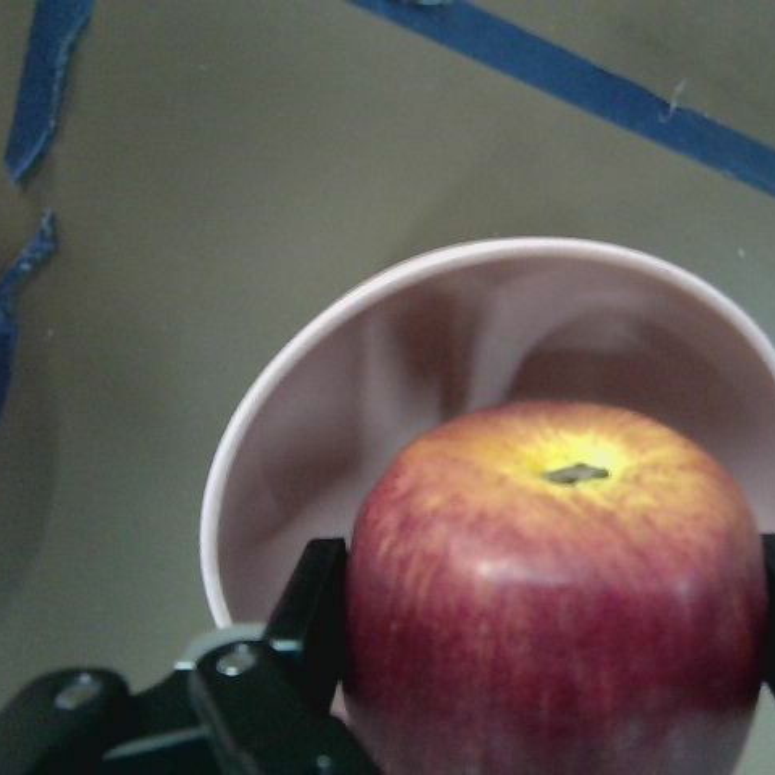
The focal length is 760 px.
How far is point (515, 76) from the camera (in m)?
0.166
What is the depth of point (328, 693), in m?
0.125
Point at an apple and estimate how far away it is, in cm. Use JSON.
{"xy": [556, 573], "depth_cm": 11.2}
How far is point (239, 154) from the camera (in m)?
0.163
